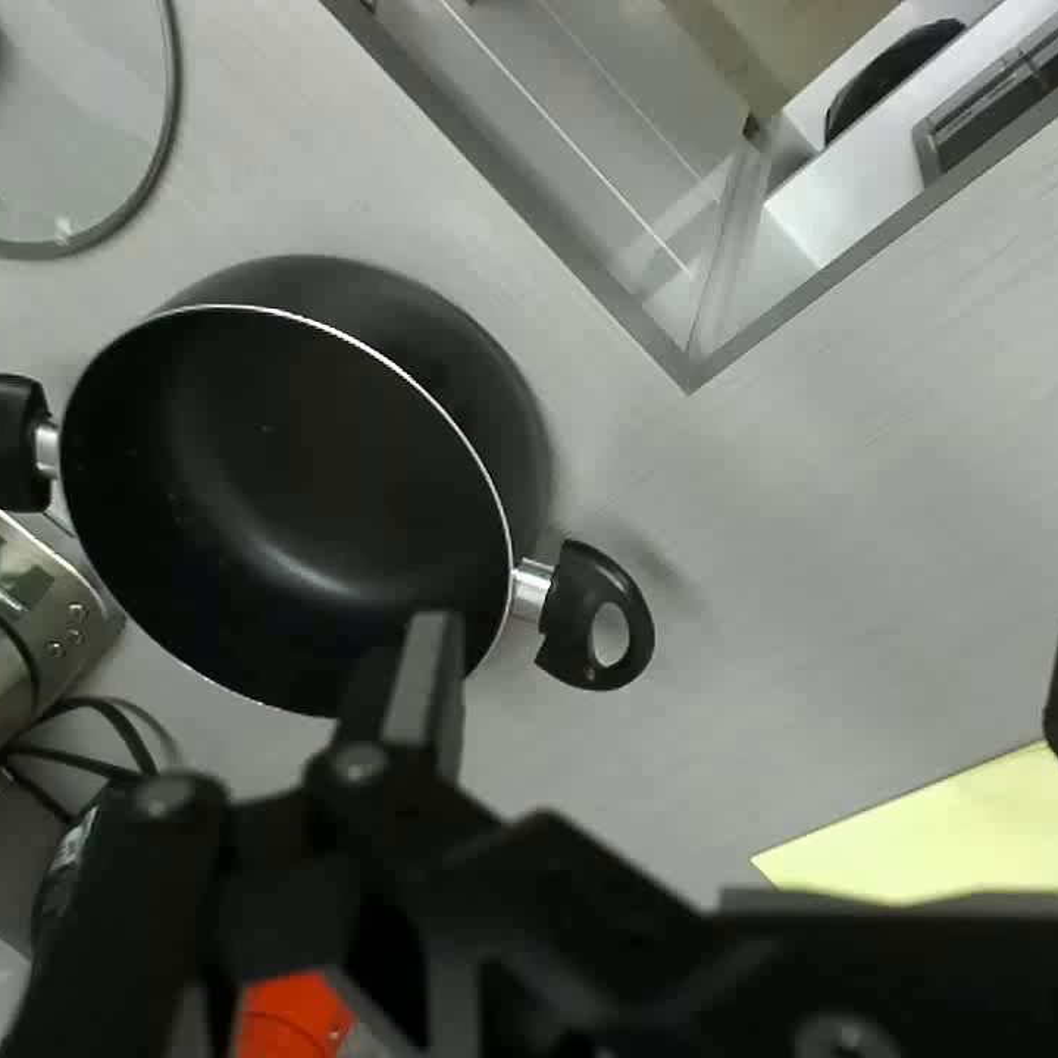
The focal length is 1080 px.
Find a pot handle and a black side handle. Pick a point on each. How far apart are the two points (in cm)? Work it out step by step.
Pot handle: pixel (2, 398), depth ≈ 53.5 cm
Black side handle: pixel (589, 582), depth ≈ 50.1 cm
Gap in the image plane ≈ 30.4 cm
Depth gap = 53.5 − 50.1 = 3.4 cm
Straight-line distance = √(gap in the image plane² + depth gap²) = √(30.4² + 3.4²) = 30.6 cm
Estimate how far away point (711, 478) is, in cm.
58.2
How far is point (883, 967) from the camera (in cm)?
8.9
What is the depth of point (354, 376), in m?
0.580
